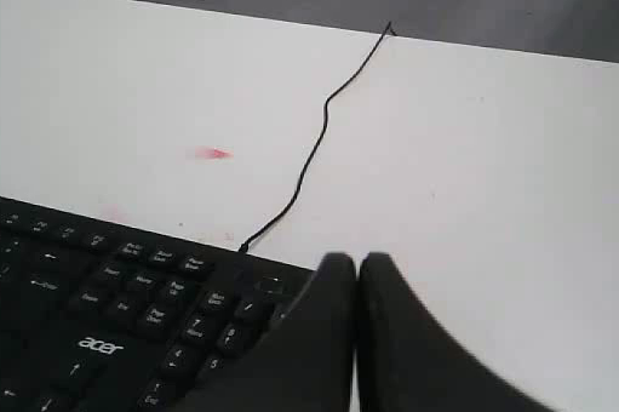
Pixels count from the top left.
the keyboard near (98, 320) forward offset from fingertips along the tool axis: 0.15 meters.
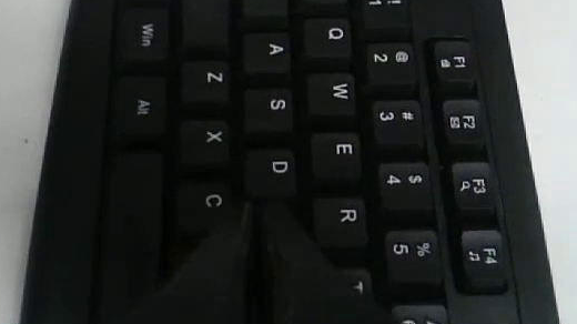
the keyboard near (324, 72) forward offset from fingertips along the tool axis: 0.06 meters.
